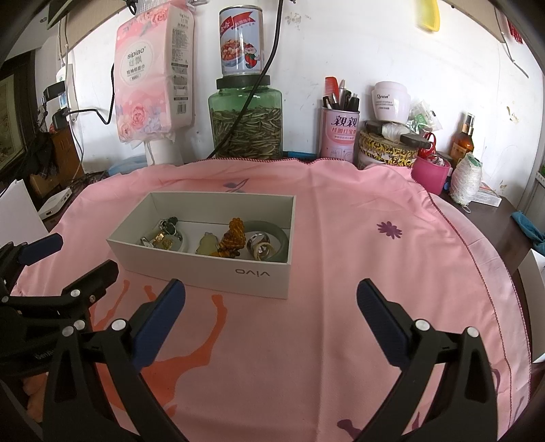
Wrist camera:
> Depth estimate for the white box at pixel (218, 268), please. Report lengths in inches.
Roughly 6.2 inches from the viewpoint.
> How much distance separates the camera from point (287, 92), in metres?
Roughly 0.323 metres from the viewpoint.
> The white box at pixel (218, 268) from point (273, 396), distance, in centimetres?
I get 10.7 centimetres.
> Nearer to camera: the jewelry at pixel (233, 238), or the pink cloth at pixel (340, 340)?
The pink cloth, I think.
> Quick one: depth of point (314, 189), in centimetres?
I'd say 31.0 centimetres.
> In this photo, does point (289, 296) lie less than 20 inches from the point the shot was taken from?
yes
